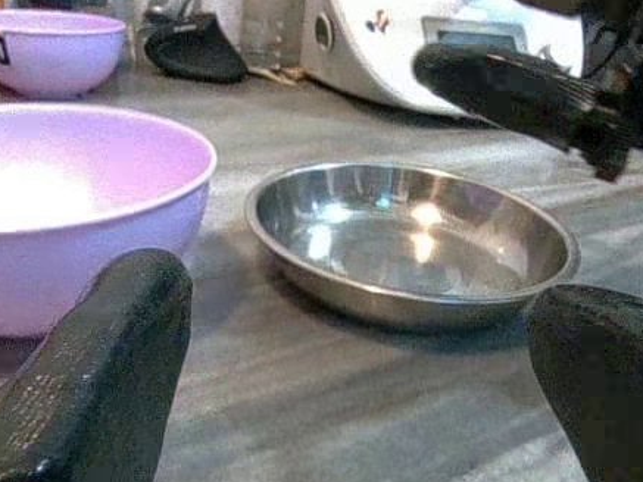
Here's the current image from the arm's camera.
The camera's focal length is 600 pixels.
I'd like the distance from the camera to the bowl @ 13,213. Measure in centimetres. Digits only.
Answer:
27.0
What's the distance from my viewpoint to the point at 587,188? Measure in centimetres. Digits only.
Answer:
45.6
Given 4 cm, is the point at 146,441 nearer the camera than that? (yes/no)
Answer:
No.
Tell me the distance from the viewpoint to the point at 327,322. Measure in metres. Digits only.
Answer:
0.252
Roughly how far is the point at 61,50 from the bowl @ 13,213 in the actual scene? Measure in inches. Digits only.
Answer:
10.9
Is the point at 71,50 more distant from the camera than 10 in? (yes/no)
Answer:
Yes.
